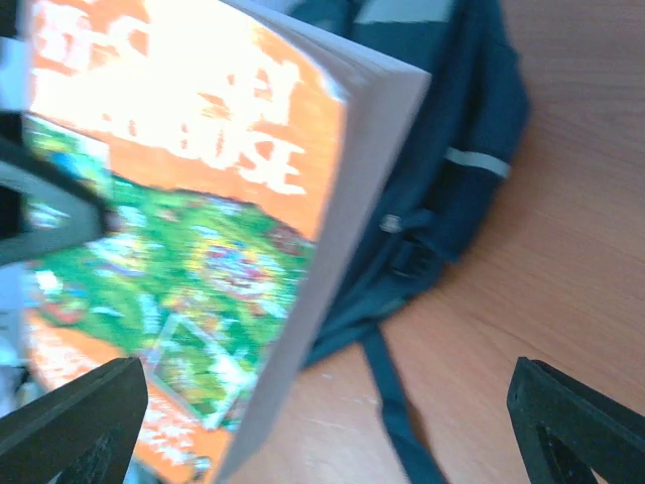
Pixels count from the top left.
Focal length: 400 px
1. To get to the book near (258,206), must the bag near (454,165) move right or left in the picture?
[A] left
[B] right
A
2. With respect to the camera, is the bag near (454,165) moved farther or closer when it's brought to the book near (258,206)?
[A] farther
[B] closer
B
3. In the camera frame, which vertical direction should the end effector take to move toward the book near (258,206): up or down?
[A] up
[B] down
A
